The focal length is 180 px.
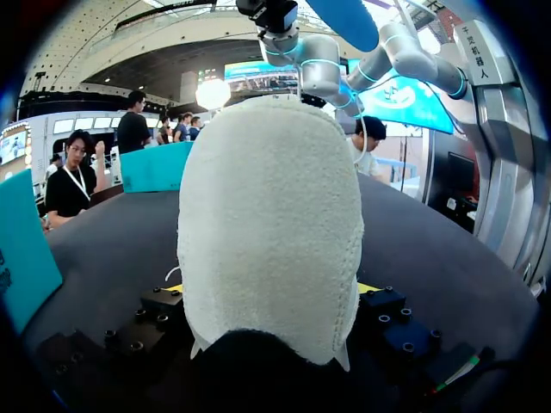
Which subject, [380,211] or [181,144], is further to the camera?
[181,144]

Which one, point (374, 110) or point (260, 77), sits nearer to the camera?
point (374, 110)

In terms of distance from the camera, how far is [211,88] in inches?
154.18

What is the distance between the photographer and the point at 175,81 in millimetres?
4555

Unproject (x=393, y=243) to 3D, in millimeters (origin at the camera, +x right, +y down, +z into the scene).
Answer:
(160, 44, 206)

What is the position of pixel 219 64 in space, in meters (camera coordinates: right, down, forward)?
(-1.891, -5.089, 4.647)

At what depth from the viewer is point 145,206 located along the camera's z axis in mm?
343

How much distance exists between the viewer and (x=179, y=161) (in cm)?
44.3

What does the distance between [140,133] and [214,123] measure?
1988 mm

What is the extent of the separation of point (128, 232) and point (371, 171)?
1545mm

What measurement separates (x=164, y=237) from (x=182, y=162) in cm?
29.5

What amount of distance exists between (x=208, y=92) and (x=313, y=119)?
17.632 ft

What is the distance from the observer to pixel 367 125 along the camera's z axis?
1094mm

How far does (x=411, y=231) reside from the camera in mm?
235

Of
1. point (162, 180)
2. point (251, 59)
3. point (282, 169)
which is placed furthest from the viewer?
point (251, 59)

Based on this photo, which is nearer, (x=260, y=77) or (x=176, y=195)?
(x=176, y=195)

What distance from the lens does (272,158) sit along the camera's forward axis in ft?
0.161

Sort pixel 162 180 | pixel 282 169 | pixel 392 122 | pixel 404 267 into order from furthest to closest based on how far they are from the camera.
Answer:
1. pixel 392 122
2. pixel 162 180
3. pixel 404 267
4. pixel 282 169

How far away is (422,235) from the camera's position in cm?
21.8

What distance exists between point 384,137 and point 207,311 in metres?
1.439

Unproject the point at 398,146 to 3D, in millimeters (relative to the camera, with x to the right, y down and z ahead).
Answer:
(2507, -1292, 2898)

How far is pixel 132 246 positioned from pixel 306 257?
0.252 meters

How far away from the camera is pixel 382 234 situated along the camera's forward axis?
0.231 m
